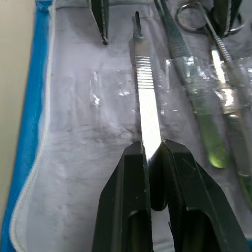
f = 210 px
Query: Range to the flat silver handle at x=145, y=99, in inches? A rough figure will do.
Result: 5 in.
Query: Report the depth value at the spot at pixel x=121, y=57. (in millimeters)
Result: 131 mm.
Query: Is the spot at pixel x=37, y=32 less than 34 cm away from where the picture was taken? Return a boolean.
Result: True
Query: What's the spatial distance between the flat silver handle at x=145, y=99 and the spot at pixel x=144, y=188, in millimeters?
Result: 65 mm.
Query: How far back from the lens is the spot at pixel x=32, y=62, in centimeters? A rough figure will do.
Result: 13 cm.
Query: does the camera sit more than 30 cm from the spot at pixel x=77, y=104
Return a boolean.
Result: False
